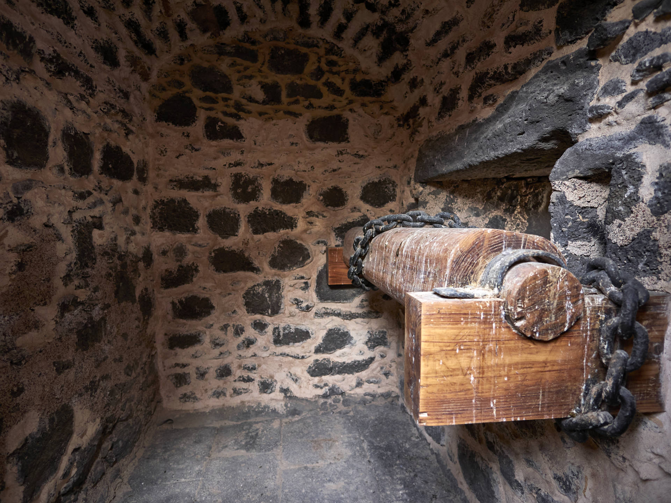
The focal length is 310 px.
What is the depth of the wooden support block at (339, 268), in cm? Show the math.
Edge pixels: (337, 246), (339, 284)
Physical size: about 21.6 cm
Size in the image = sqrt((339 - 337)^2 + (284 - 246)^2) = 38 px
Depth = focal length * physical size / size in the image = 310 * 21.6 / 38 = 176.2 cm
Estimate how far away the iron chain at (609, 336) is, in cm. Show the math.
Edge pixels: (612, 259), (579, 441)
Physical size: about 29.8 cm
Size in the image = sqrt((612 - 579)^2 + (441 - 259)^2) = 185 px
Depth = focal length * physical size / size in the image = 310 * 29.8 / 185 = 49.9 cm
